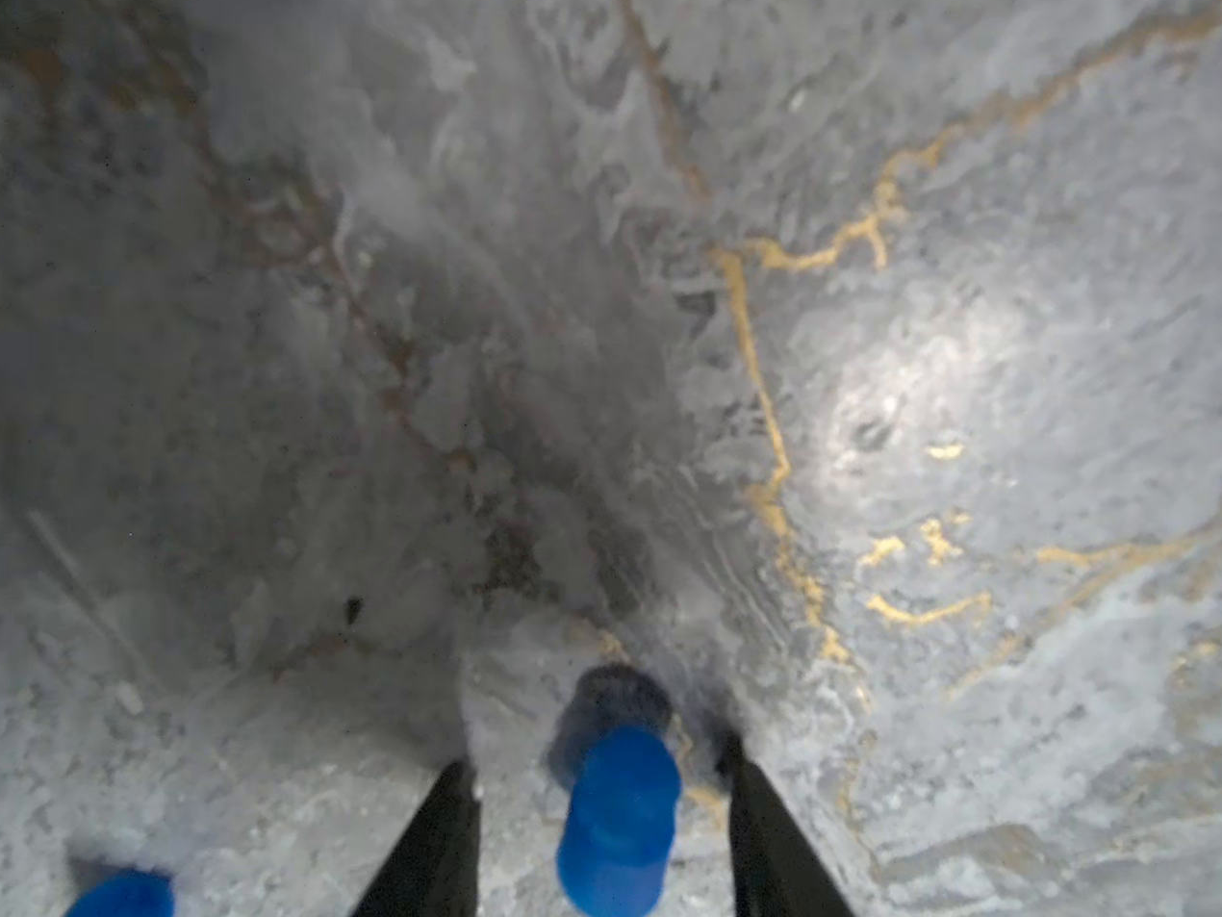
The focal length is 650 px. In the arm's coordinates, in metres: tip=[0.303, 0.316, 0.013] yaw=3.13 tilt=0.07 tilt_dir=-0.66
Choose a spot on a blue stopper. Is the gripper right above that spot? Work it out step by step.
Blue stopper: at (620, 822)
Spot straight below the gripper: (619, 805)
Gap right in the picture: about 0.001 m
Gap up in the picture: about 0.007 m (measured parallel to the ground, though from here the point appears below the landing spot)
Picture right, in the arm's axes = (cos(yaw), sin(yaw)) = (cos(3.13), sin(3.13)) = (-1.000, 0.012)
Picture up, in the arm's axes = (-sin(yaw), cos(yaw)) = (-0.012, -1.000)
Move = gap right * picture right + gap up * picture up = 0.001 * (-1.000, 0.012) + 0.007 * (-0.012, -1.000) = (-0.001, -0.007) m
New position = tip + move = (0.303, 0.316) + (-0.001, -0.007) = (0.302, 0.309) m
Length of the move = sqrt((-0.001)^2 + (-0.007)^2) = 0.007 m
Lined up (within 0.02 m)? 0.007 < 0.02, so yes
